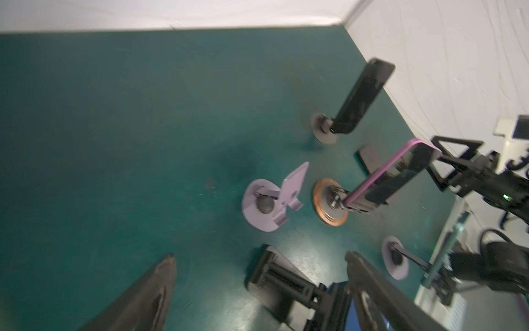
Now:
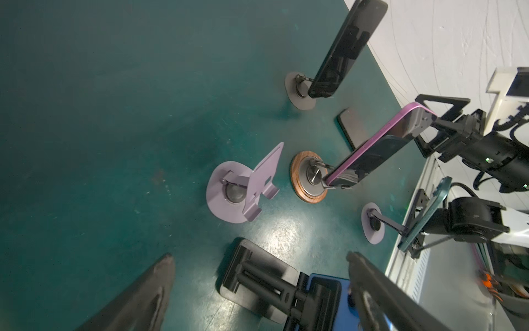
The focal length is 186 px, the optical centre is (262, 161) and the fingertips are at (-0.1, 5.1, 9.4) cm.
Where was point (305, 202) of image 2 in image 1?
[325, 224]
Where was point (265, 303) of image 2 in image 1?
[287, 306]
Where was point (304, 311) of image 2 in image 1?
[322, 307]
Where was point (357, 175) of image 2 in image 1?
[375, 203]
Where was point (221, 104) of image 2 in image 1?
[258, 134]
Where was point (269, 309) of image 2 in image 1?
[289, 315]
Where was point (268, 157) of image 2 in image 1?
[296, 171]
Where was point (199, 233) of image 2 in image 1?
[235, 234]
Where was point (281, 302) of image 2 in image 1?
[301, 296]
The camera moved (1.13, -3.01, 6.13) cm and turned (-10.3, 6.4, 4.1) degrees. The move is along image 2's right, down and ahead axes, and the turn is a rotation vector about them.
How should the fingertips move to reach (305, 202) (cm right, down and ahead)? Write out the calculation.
In image 1: (325, 224)
Lens distortion: small, but non-square pixels can throw off triangulation
Depth ≈ 34.3 cm
Right of the camera ≈ 7.9 cm
Down from the camera ≈ 7.1 cm
From the fingertips = (right, down, depth) - fingertips = (7.9, 7.1, 34.3) - (-0.1, 5.1, 9.4) = (8.0, 2.0, 24.9) cm
Between the fingers? no
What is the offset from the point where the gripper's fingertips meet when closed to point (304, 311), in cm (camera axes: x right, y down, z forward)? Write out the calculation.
In image 1: (322, 307)
Lens distortion: small
Without the rotation = (322, 307) rotated by (10.3, -6.4, -4.1) degrees = (302, 253)
Shift in y = 253 - 311 = -58 px
Pixels from centre = 253 - 161 = 92 px
Depth = (focal length * move down - pixels from centre * move ahead) / shift = (186 * (-3.01) - 92 * 6.13) / (-58) = (-559.86 - 563.96) / (-58) = -1123.82 / (-58) = 19.4 cm
Right of the camera ≈ 4.4 cm
Down from the camera ≈ 14.7 cm
From the fingertips = (right, down, depth) - fingertips = (4.4, 14.7, 19.4) - (-0.1, 5.1, 9.4) = (4.5, 9.6, 10.0) cm
Between the fingers? no
